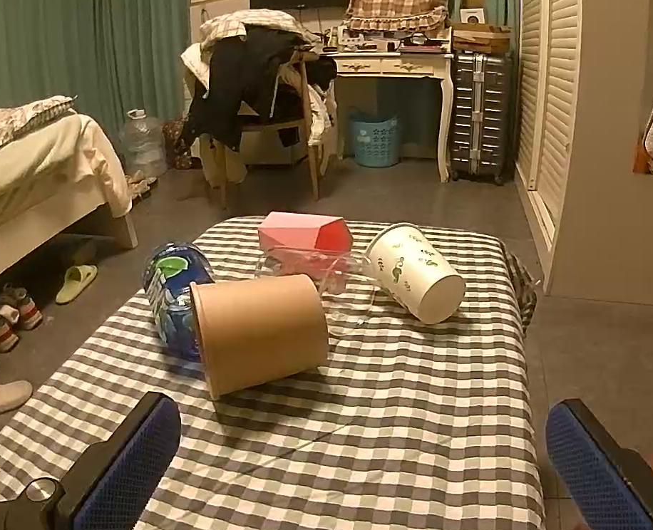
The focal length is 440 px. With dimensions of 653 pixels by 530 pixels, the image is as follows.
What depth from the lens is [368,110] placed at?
8.684ft

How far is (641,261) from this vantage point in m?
1.119

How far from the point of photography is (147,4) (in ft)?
9.304

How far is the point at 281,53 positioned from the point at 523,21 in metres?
1.433

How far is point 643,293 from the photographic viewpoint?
3.809 ft

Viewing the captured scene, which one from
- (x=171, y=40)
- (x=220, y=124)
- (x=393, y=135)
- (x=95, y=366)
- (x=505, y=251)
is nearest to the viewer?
(x=95, y=366)

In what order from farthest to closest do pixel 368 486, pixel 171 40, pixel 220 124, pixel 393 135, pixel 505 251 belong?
pixel 171 40 → pixel 393 135 → pixel 220 124 → pixel 505 251 → pixel 368 486

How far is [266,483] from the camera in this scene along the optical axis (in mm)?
247

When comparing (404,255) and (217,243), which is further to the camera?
(217,243)

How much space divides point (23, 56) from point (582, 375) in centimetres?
360.0

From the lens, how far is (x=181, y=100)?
313.6 cm

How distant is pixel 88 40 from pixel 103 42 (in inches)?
5.68

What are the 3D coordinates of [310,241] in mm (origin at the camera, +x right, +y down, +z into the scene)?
(-16, -24, 442)

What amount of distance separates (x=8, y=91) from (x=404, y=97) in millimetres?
2699

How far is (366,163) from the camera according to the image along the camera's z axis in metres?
2.601

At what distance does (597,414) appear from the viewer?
2.765 feet

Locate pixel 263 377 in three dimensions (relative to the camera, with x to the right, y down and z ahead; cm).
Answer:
(-4.5, 7.8, 29.9)

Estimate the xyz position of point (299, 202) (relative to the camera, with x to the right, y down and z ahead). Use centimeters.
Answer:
(-13.4, -30.0, 211.1)

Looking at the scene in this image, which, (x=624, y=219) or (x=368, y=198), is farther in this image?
(x=368, y=198)

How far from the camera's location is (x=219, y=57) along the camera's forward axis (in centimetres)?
156.6

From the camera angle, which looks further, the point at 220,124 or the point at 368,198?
the point at 368,198

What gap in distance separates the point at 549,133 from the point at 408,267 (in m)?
1.555

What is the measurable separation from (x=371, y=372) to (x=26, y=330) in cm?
143.4
